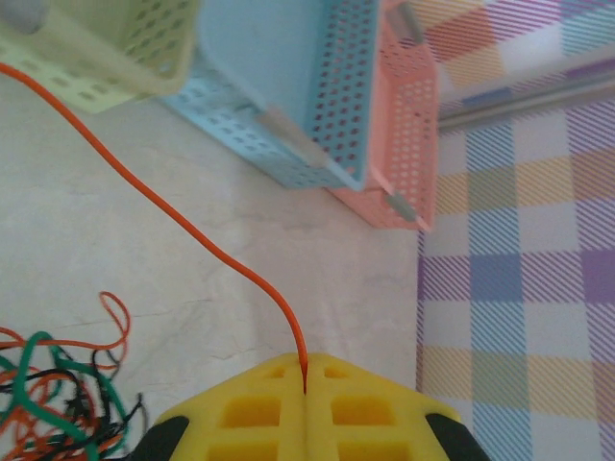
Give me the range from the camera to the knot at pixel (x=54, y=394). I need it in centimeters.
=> 20.9 centimeters
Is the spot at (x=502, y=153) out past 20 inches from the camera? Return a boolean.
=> true
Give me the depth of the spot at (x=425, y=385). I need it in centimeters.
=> 70.9 centimeters
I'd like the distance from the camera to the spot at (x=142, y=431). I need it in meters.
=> 0.251 meters
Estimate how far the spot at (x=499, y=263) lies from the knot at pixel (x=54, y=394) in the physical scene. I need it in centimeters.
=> 69.8 centimeters
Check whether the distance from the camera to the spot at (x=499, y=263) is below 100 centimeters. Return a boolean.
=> true
